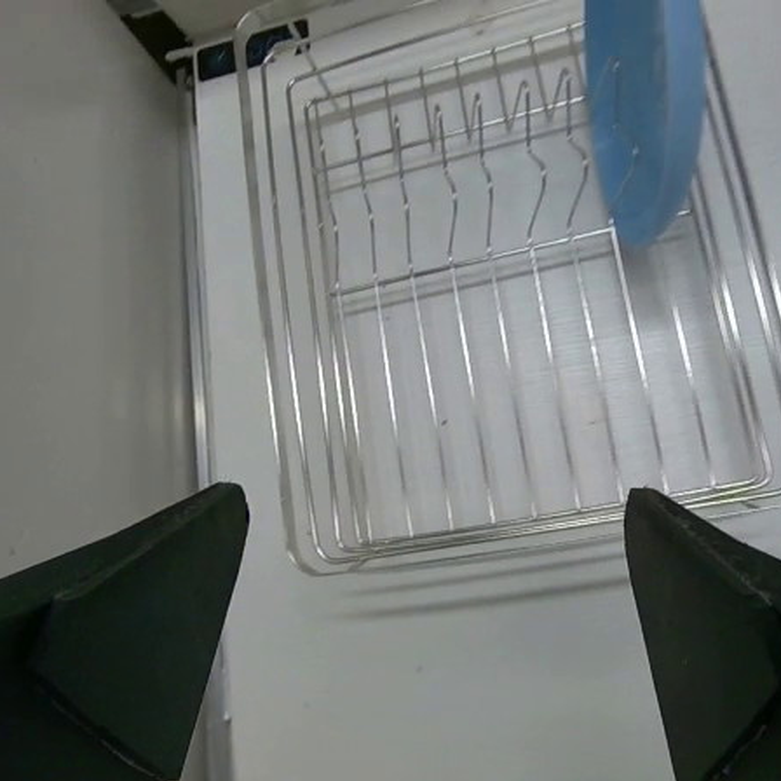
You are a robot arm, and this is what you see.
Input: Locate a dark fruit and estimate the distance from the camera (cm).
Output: The camera can't see the dark fruit from here.
